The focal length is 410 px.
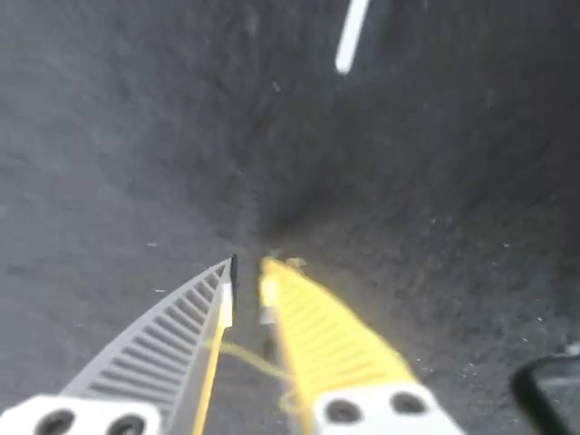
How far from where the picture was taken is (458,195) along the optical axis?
12.3 centimetres

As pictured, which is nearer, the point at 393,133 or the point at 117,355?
the point at 117,355

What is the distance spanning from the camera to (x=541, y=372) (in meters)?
0.141

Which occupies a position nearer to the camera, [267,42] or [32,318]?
[267,42]

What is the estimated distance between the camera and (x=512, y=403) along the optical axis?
0.486ft

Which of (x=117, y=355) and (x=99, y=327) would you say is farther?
(x=99, y=327)

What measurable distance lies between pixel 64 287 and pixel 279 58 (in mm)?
115

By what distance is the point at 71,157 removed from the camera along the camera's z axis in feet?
0.435

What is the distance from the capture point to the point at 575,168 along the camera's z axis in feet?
0.378

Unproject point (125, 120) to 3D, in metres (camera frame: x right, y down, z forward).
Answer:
(-0.047, -0.028, 0.125)

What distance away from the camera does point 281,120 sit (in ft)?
0.391

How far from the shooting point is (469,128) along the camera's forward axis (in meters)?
0.115

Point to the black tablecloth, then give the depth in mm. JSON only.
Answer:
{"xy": [137, 136], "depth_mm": 127}

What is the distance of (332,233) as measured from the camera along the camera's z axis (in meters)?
0.132

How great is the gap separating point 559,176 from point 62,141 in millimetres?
149

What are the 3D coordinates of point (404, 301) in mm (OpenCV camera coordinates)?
(41, 30, 138)

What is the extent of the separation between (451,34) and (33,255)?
0.505 ft

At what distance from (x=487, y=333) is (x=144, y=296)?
0.120 metres
